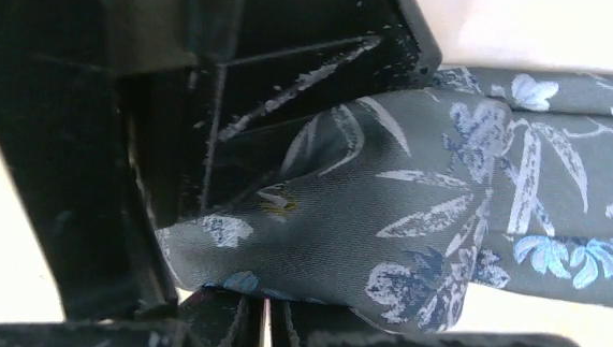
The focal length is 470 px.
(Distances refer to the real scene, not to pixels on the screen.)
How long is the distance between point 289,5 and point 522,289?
0.117 m

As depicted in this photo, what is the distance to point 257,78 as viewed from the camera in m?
0.079

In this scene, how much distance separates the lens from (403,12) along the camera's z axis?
88mm

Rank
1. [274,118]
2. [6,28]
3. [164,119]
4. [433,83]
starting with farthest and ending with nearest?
[433,83] → [274,118] → [164,119] → [6,28]

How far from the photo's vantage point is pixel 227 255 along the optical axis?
0.094 meters

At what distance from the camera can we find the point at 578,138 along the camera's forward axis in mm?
138

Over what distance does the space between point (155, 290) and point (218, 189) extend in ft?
0.084

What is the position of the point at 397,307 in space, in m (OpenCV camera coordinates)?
(0.018, 0.027, 0.094)

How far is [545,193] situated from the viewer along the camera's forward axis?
0.456 feet

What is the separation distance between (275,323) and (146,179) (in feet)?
0.110

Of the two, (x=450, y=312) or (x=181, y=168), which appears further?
(x=450, y=312)

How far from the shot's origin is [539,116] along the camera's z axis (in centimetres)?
13.8

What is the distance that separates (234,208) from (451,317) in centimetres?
5.4

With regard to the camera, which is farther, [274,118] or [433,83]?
[433,83]

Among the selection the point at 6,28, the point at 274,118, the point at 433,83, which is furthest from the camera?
the point at 433,83

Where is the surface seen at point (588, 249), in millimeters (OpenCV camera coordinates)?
(84, 23, 142)

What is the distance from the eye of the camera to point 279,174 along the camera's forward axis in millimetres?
100

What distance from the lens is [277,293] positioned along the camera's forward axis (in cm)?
8.9

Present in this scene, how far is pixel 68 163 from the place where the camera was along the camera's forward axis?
4.8cm

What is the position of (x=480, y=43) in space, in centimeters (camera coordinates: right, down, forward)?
(5.0, -3.8, 13.7)

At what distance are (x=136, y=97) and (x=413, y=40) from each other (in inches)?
2.44

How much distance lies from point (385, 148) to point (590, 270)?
0.086 metres

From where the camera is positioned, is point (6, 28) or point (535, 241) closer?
point (6, 28)
